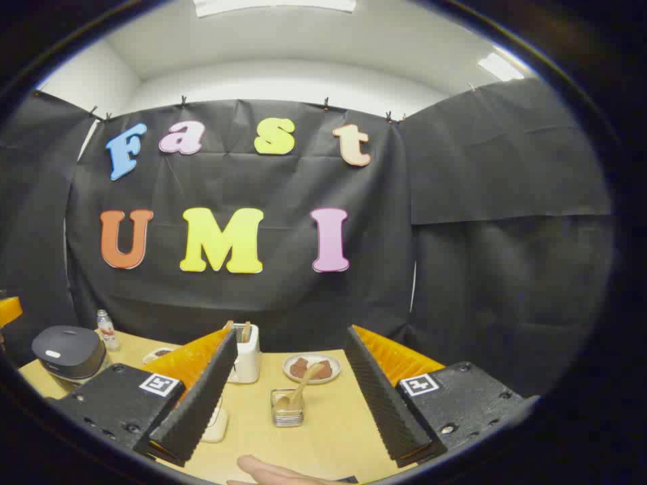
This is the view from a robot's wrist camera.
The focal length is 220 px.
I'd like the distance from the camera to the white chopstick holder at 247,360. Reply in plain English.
The camera is 497 millimetres from the white chopstick holder at 247,360.
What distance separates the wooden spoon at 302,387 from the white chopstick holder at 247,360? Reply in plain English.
~195 millimetres
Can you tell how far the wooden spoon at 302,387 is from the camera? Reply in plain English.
Somewhere near 401 millimetres.
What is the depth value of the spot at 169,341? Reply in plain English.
That's 679 millimetres.
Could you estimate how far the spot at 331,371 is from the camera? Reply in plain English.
About 598 millimetres.
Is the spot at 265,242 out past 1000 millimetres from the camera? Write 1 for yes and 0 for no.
0
